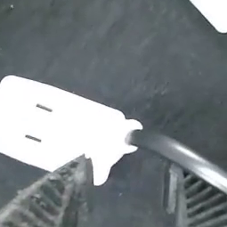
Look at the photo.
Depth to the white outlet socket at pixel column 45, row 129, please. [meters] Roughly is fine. 0.15m
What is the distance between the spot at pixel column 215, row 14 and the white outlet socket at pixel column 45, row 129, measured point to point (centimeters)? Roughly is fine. 8cm
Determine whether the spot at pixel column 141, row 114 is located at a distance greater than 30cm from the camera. No
